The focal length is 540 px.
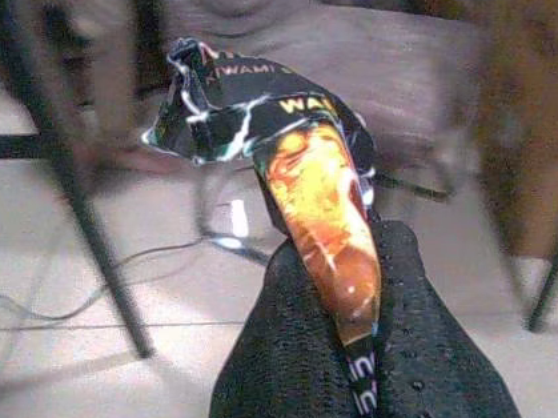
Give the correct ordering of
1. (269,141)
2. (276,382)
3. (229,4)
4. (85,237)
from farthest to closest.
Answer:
1. (229,4)
2. (85,237)
3. (269,141)
4. (276,382)

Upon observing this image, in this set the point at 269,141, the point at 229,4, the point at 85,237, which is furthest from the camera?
the point at 229,4

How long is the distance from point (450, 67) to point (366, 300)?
904 mm

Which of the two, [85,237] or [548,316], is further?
[548,316]

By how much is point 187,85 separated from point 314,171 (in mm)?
38

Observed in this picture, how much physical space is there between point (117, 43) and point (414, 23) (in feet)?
1.925

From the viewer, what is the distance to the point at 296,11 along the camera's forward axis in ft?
3.531

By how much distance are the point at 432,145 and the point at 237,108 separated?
2.404 ft

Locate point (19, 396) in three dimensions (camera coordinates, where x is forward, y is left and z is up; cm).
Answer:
(95.4, 45.7, -33.0)

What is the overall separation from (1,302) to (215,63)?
116.5 centimetres

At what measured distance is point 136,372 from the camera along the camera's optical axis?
97.5 centimetres

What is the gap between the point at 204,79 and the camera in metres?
0.103

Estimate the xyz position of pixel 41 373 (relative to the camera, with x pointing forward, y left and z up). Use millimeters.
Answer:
(984, 430, -299)

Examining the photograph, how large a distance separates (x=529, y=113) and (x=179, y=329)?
77.7 cm

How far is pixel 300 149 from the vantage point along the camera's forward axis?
0.084 m

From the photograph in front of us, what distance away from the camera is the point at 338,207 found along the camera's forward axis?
7.4 cm

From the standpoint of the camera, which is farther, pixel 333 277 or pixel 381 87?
pixel 381 87

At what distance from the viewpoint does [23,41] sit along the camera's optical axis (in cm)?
59.4

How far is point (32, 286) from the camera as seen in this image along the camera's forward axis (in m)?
1.135

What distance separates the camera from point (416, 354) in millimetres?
63

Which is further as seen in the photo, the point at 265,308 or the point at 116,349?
the point at 116,349

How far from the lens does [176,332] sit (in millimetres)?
1031

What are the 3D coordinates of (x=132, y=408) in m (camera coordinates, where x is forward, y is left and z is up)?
(0.927, 0.251, -0.341)
